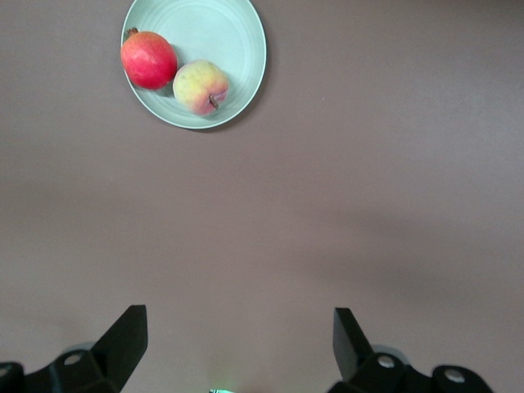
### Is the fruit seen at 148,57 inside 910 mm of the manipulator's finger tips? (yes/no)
Yes

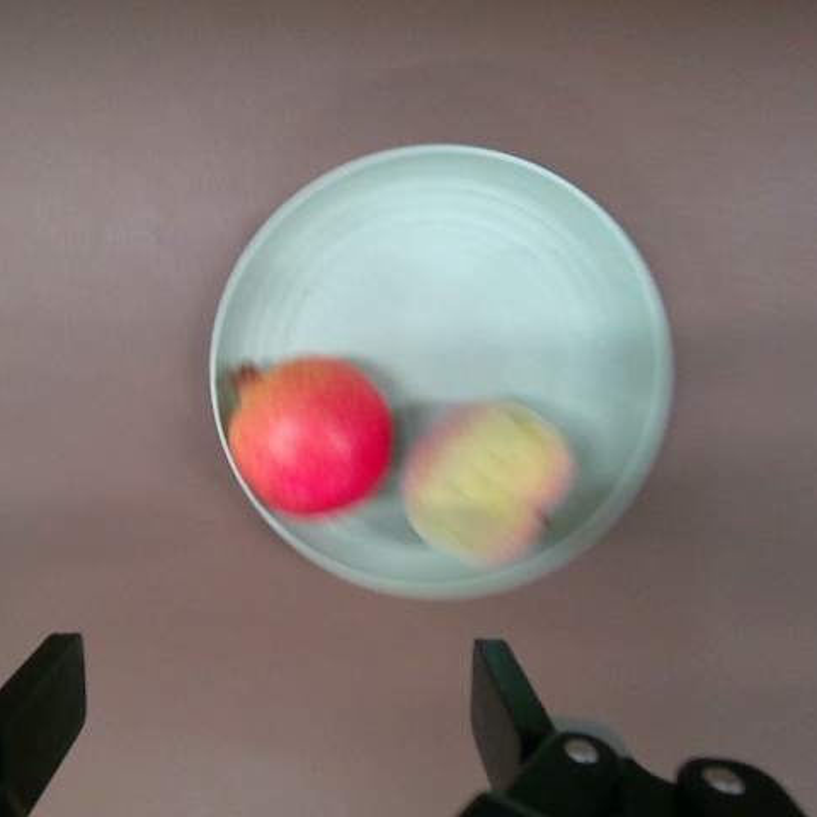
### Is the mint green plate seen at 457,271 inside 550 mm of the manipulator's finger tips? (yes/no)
Yes

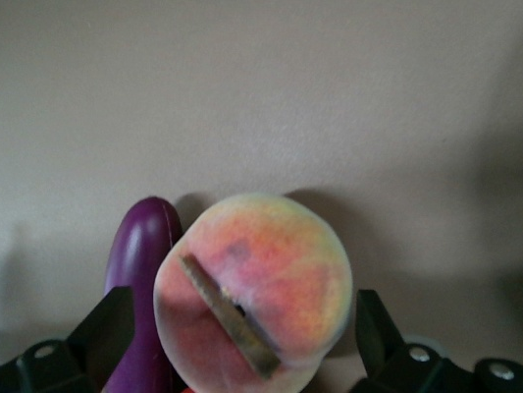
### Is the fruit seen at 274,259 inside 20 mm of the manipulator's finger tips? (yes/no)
No

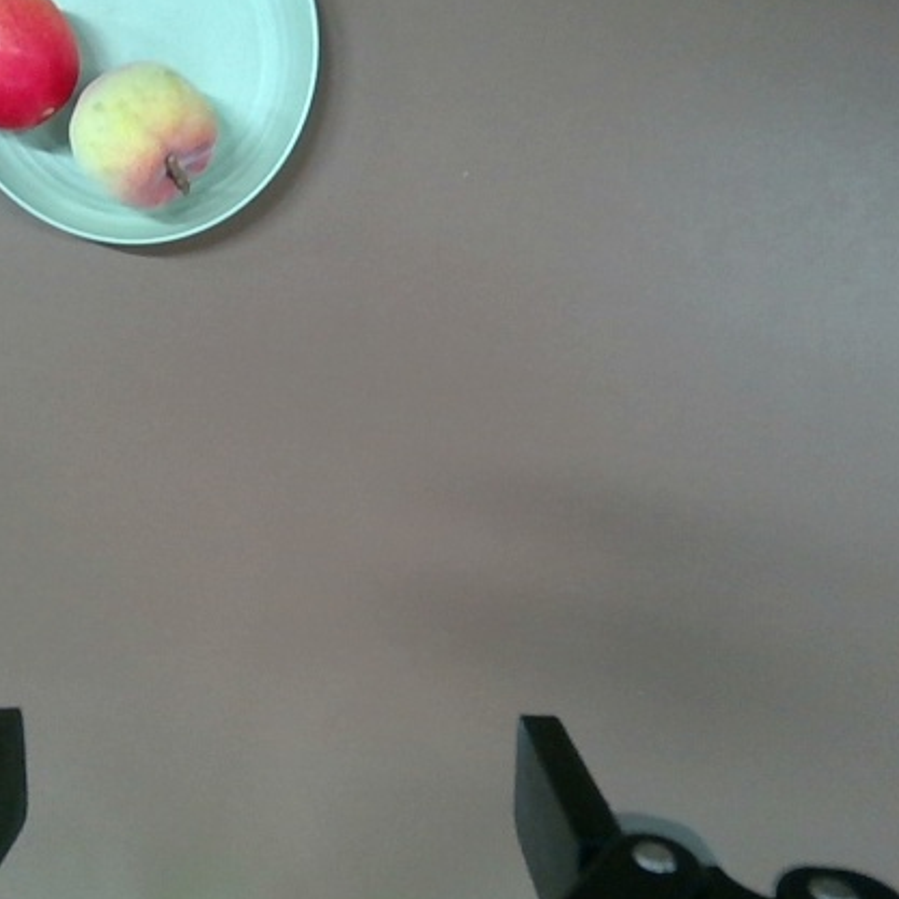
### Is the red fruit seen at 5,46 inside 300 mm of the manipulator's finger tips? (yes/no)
No

